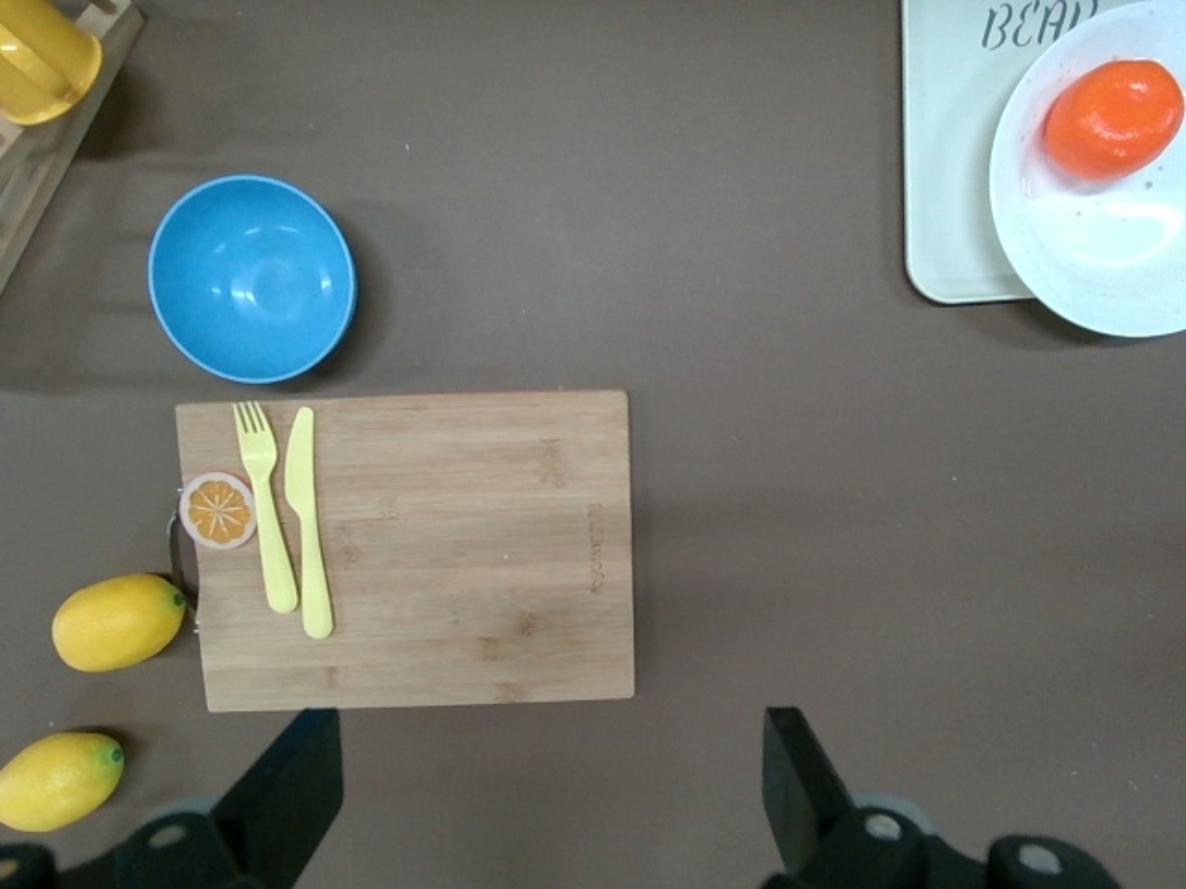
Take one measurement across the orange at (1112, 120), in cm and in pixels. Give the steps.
Physical size ≈ 7.4 cm
Edges: (1083, 76), (1143, 165)
Apparent size = √((1143 - 1083)² + (165 - 76)²) = 107 px
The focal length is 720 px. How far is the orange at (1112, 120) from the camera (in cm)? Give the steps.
Depth = focal length × physical size / apparent size = 720 × 7.4 / 107 = 49.8 cm
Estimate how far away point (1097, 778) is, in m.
0.587
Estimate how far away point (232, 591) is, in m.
0.537
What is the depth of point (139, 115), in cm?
50.7
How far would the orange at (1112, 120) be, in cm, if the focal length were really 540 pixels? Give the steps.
Depth = focal length × physical size / apparent size = 540 × 7.4 / 107 = 37.3 cm
